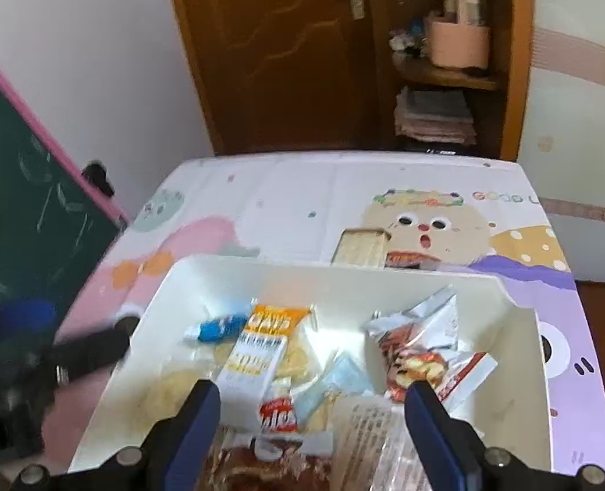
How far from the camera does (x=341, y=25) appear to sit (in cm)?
127.4

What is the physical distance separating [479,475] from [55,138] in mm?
1186

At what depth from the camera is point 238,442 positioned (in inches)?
8.37

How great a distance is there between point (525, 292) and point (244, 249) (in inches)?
13.55

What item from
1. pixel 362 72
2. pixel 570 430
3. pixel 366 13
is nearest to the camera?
pixel 570 430

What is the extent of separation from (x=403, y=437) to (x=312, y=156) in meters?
0.516

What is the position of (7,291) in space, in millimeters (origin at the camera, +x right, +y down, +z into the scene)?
(-557, 64, 498)

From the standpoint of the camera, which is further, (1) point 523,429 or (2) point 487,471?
(1) point 523,429

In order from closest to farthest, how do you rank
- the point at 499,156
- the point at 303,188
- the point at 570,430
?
the point at 570,430 → the point at 303,188 → the point at 499,156

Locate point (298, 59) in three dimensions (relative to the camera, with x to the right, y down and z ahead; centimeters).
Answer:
(-2.3, -82.6, 142.1)

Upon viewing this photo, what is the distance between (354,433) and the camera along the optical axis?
0.195 m

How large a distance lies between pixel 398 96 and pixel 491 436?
53.86 inches

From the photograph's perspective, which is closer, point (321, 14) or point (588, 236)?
point (588, 236)

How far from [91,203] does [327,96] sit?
1.148m

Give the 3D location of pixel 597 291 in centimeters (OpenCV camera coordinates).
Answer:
(116.4, 13.7, 104.2)

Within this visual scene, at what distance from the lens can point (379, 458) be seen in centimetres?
17.9

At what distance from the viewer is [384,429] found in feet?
0.630

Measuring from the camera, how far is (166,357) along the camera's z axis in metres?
0.298

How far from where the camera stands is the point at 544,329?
0.296 meters

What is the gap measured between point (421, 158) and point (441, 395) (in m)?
0.440

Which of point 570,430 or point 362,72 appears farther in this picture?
point 362,72

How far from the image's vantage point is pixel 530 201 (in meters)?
0.454

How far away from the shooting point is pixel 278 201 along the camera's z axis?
52.8cm
